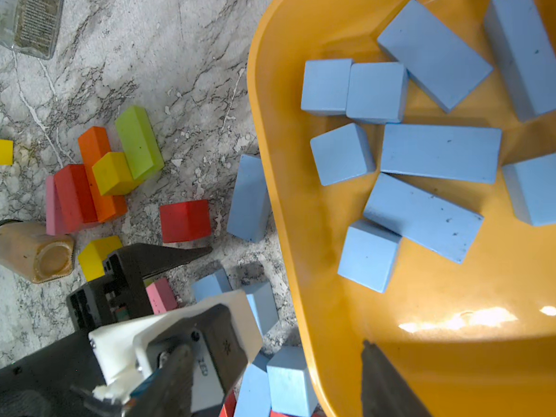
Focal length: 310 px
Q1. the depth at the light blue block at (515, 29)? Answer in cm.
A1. 15.5

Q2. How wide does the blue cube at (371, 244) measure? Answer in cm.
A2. 3.0

